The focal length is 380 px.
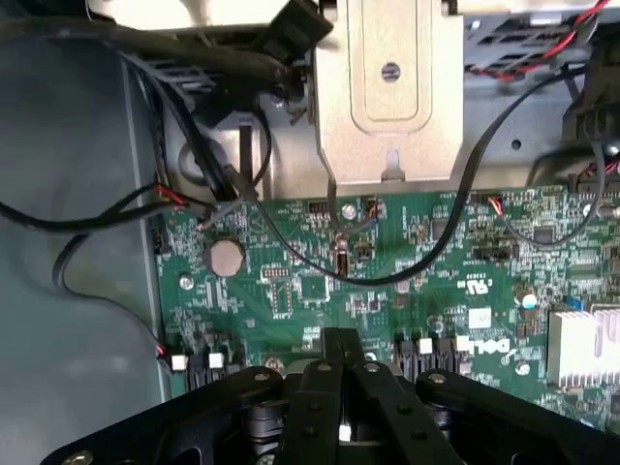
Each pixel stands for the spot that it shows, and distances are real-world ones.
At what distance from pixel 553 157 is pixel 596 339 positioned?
0.106 meters

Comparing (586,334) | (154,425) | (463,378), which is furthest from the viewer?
(586,334)

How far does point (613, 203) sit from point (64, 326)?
0.276m

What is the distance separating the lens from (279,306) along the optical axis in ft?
0.725

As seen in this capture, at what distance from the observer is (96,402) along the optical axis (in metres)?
0.155

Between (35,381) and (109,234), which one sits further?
(109,234)

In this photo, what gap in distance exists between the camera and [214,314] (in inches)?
8.72

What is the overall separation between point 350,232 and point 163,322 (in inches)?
4.74

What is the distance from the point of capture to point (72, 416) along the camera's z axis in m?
0.139

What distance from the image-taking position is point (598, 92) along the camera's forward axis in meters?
0.148

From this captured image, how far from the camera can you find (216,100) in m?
0.184

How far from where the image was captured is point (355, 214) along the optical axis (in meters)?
0.211

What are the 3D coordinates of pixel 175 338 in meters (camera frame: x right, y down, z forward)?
(-0.079, 0.060, 0.224)

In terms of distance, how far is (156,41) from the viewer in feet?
0.356

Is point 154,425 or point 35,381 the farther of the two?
point 35,381

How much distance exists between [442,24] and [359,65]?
0.096 feet

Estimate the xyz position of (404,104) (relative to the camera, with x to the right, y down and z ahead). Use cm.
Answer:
(3.1, -4.4, 12.5)
